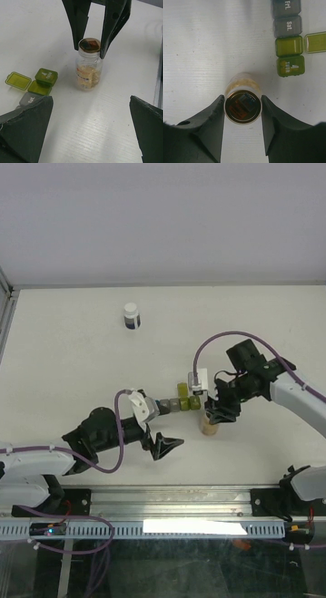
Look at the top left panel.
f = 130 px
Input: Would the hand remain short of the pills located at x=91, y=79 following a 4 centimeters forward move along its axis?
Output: Yes
